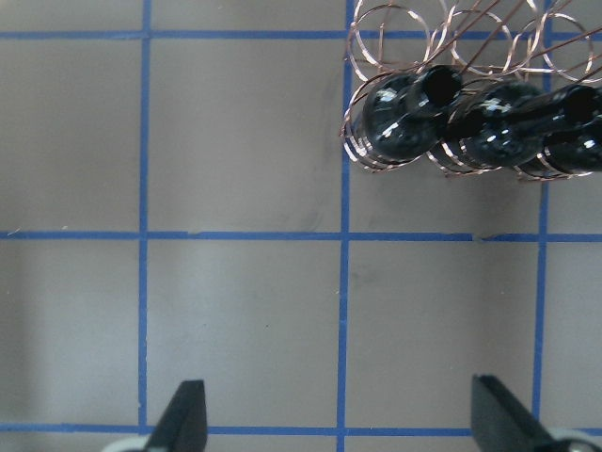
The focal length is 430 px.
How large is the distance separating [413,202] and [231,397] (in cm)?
32.5

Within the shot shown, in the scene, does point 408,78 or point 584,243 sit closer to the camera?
point 408,78

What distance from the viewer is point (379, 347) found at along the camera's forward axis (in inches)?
20.81

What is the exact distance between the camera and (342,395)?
531 mm

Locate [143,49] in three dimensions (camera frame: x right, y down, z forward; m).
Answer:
(-0.195, -0.208, 0.519)

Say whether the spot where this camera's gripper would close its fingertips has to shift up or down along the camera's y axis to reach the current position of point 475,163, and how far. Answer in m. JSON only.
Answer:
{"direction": "up", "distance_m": 0.114}

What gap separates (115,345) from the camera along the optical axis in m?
0.533

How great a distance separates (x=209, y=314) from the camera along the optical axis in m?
0.530

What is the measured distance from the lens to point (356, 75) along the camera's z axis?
51.7cm

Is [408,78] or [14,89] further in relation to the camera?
[14,89]

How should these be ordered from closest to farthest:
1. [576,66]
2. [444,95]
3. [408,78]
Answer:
[444,95]
[408,78]
[576,66]

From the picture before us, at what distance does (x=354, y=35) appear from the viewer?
51.4 cm

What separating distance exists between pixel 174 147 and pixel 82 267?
186 mm

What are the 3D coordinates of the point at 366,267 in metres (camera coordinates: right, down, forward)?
(0.072, 0.054, 0.525)

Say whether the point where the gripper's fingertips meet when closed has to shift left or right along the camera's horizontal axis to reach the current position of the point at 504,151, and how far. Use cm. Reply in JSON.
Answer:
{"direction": "right", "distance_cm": 15.1}

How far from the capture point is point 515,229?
1.710 ft

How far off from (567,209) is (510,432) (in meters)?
0.483

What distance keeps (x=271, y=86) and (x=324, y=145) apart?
9.5cm

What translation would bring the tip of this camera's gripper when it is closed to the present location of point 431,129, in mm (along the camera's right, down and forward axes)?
(88, -134, 185)

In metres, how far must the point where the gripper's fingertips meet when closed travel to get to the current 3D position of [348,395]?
0.403

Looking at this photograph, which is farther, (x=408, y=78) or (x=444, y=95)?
(x=408, y=78)

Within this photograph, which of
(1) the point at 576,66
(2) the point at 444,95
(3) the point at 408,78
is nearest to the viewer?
(2) the point at 444,95

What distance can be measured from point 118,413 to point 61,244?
220mm

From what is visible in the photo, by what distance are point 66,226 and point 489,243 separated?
51.3 centimetres

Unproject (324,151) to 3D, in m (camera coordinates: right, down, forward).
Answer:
(0.022, -0.086, 0.521)

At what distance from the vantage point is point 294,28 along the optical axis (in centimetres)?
51.6

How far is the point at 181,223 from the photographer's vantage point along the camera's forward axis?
0.526 metres
